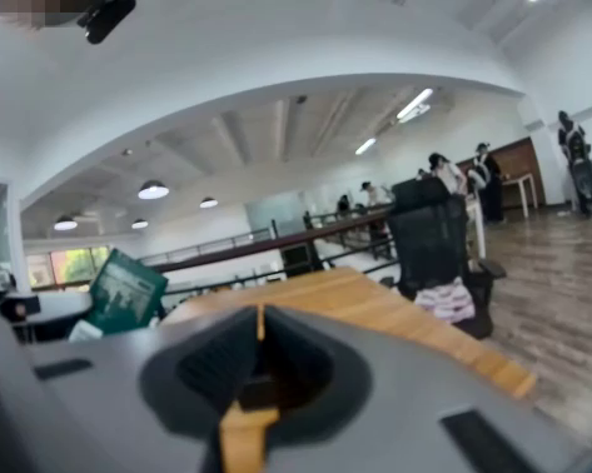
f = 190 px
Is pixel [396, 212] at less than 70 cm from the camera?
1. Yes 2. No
2
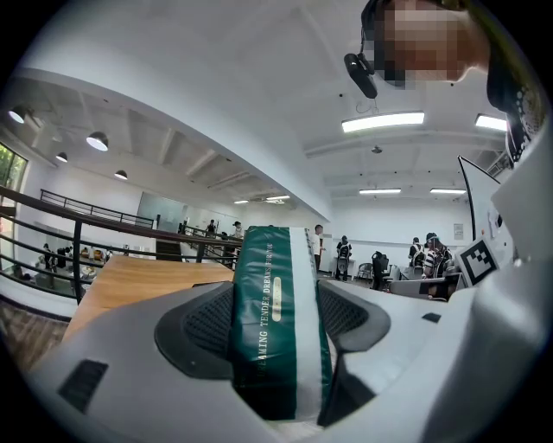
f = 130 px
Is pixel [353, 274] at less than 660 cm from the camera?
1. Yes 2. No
1
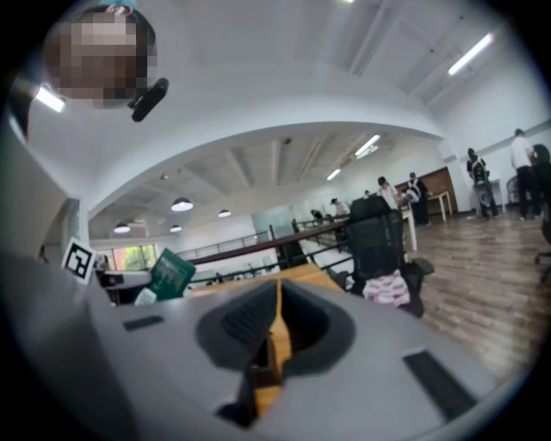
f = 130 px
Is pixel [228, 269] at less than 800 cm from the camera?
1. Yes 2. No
1
